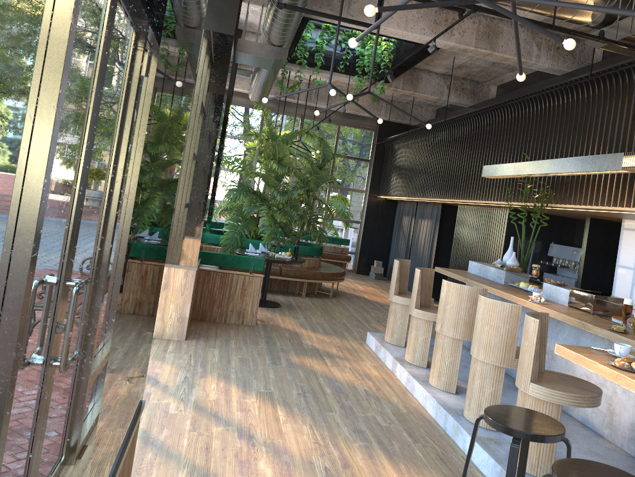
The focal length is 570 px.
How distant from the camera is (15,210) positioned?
4.13 feet

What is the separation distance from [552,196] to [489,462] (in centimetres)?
373

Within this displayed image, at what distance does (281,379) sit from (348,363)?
3.42 feet

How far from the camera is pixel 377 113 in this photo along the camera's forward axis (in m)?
13.8

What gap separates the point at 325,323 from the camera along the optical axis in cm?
813

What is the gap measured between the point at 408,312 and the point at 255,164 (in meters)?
8.54

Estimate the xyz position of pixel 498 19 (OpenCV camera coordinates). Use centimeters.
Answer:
(239, -291, 725)

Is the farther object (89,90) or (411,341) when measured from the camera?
(411,341)

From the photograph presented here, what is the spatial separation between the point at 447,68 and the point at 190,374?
7.40 m

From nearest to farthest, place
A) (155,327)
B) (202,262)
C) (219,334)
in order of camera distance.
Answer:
1. (155,327)
2. (219,334)
3. (202,262)

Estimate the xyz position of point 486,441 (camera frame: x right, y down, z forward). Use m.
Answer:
(1.21, 1.45, 4.10)

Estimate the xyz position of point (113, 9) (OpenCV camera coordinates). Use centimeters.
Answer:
(-44, -50, 125)

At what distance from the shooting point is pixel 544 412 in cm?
359

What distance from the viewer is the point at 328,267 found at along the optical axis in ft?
35.6

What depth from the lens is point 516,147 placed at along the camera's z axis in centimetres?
767

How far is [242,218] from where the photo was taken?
10324 millimetres

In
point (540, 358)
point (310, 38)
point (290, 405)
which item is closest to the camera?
point (540, 358)

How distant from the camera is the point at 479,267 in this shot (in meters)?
7.07

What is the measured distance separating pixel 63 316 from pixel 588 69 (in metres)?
7.47

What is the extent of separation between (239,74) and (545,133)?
737 cm

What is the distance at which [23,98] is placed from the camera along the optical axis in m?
1.24

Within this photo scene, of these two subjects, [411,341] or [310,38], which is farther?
[310,38]

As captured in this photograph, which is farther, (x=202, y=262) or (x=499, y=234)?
(x=499, y=234)
